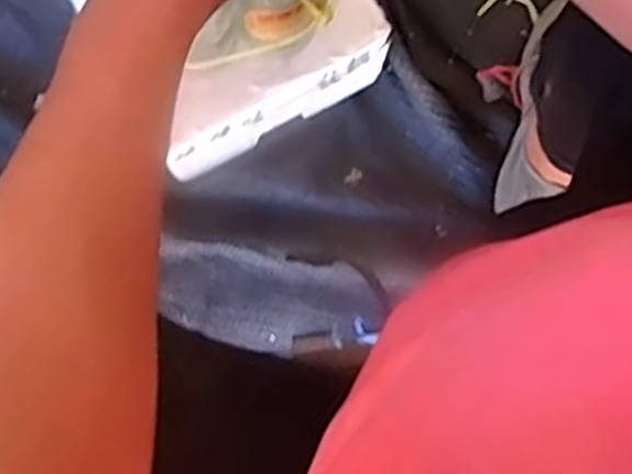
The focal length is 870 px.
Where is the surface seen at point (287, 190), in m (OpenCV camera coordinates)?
(-0.028, -0.045, 0.827)

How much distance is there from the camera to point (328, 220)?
0.837 metres

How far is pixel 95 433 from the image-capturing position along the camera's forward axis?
30.2 cm

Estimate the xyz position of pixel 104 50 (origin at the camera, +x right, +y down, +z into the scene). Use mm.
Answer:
(-84, -74, 332)

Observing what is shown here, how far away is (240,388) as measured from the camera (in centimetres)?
49.0

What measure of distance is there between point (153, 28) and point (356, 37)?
0.412 m

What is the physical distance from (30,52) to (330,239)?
0.366 meters

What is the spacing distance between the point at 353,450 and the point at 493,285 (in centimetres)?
8.8

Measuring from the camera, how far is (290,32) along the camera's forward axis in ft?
2.228

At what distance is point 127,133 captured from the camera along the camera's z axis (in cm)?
32.7

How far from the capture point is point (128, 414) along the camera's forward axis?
12.52 inches

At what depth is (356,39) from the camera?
0.733m

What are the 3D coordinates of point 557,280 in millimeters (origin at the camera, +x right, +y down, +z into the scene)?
(88, 15, 334)

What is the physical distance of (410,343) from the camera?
0.372 meters

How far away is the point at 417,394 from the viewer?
0.335 metres

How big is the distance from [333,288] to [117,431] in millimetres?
547
